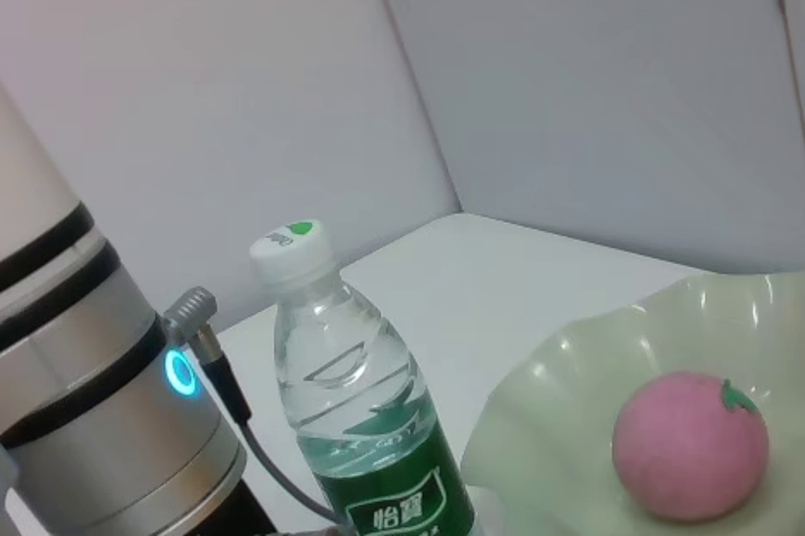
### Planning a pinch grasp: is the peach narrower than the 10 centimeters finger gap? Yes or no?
yes

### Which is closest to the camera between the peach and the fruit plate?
Of the peach and the fruit plate, the one in front from the camera's view is the peach.

